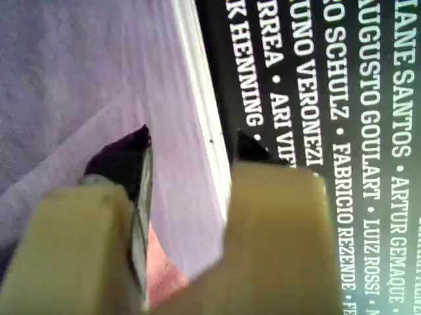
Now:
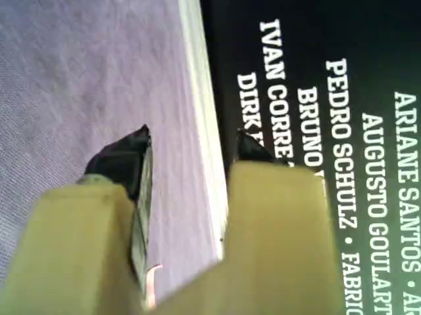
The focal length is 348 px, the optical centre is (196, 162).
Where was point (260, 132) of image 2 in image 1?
[246, 21]
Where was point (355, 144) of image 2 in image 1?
[349, 26]
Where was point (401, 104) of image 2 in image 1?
out of view
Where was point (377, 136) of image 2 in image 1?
[373, 14]
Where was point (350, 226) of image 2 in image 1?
[341, 117]
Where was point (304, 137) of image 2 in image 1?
[293, 22]
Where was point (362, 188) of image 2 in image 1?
[355, 74]
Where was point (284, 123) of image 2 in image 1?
[271, 7]
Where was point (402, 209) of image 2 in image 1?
[395, 94]
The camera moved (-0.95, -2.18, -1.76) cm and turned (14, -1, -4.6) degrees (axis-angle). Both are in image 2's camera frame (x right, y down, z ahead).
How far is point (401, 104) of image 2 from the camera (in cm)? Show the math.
Match in image 1: out of view, so can't triangulate
Depth by eye ≈ 46.5 cm
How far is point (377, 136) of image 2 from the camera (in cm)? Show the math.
Match in image 1: (373, 14)
Lens distortion: small
Corrected for the turn = (373, 14) rotated by (-14, 1, 4.6) degrees = (376, 119)
Shift in y = 119 − 136 = -17 px
Pixels from centre = 119 − 162 = -43 px
Depth = (focal length × move down − pixels from centre × move ahead) / shift = (348 × (-2.18) − (-43) × (-1.76)) / (-17) = (-758.64 − 75.68) / (-17) = -834.32 / (-17) = 49.1 cm
